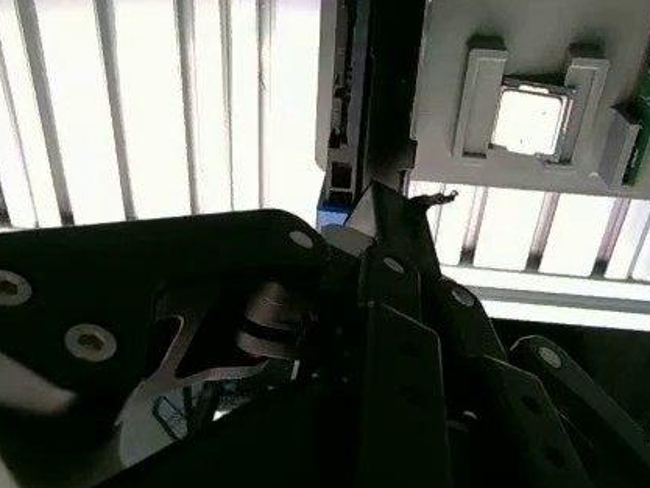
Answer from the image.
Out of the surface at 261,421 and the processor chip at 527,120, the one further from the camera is the processor chip at 527,120.
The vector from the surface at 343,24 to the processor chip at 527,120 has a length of 17.5 centimetres.
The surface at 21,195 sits 36.5 centimetres from the camera.
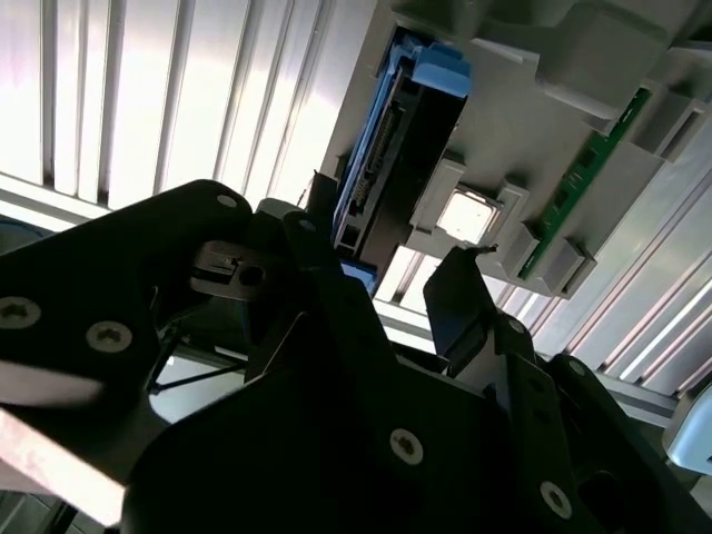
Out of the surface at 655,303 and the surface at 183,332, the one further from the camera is the surface at 183,332.
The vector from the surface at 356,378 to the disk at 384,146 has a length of 9.3 centimetres.
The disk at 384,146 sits 14.3 centimetres from the camera.
